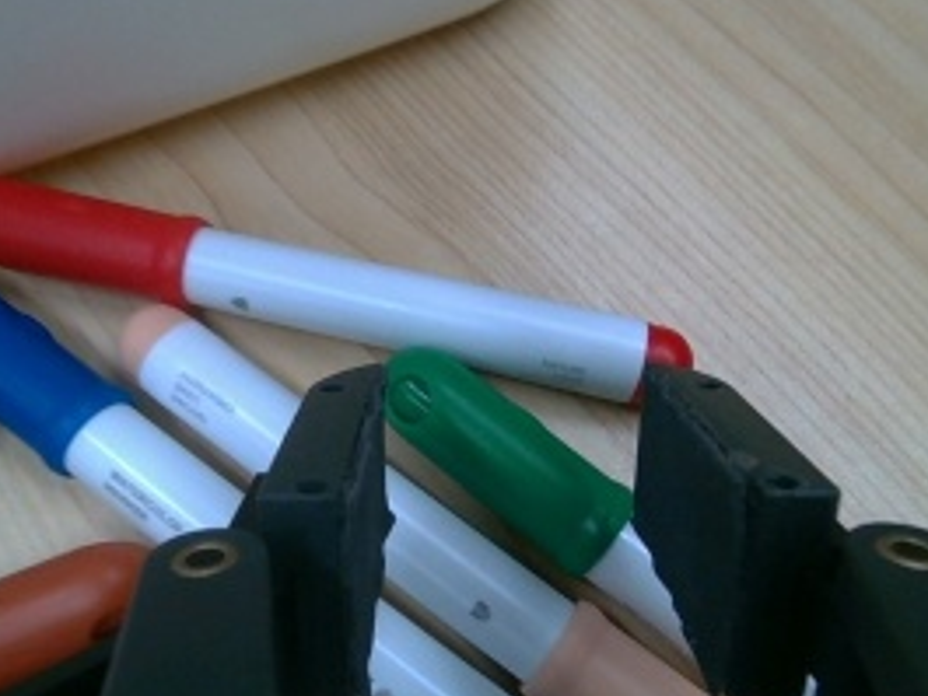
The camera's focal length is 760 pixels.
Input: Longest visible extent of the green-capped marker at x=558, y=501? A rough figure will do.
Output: 5 centimeters
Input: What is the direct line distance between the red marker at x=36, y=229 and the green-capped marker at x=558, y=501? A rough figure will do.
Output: 10 centimeters
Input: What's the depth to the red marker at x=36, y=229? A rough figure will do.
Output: 13 centimeters
